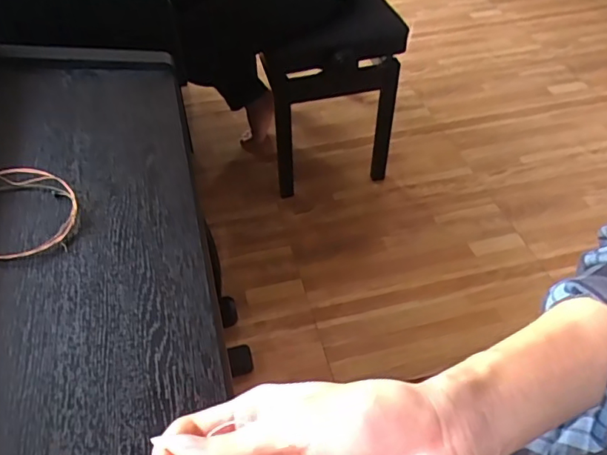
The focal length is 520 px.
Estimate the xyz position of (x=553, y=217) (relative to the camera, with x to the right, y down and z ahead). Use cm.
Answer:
(66.8, -2.7, 142.3)

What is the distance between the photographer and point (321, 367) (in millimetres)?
1120

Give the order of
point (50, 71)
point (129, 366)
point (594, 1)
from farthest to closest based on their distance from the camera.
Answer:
point (594, 1)
point (50, 71)
point (129, 366)

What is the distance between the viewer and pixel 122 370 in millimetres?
334

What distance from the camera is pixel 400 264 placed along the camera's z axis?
1340mm

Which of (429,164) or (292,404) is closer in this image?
(292,404)

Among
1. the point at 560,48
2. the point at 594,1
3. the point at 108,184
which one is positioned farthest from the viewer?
the point at 594,1

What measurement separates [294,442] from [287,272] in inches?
43.72

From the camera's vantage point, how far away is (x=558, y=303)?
0.35 m

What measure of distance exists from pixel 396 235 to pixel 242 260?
16.17 inches

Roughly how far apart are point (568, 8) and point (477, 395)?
2427 mm

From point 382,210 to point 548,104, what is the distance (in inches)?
31.00

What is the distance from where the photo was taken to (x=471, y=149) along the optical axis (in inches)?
63.68

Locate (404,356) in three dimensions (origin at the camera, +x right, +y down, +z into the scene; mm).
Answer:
(217, 278, 1138)

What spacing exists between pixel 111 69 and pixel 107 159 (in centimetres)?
16.1

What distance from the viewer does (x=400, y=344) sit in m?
1.16

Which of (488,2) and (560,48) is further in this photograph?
(488,2)

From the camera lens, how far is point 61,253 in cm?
39.1

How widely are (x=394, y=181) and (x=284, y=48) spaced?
1.754 ft

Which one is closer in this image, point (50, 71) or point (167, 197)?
point (167, 197)

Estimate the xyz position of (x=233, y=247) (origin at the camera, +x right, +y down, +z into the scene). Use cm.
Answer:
(-19.1, 5.3, 140.3)

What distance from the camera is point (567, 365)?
303mm

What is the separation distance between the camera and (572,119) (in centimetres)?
170.6
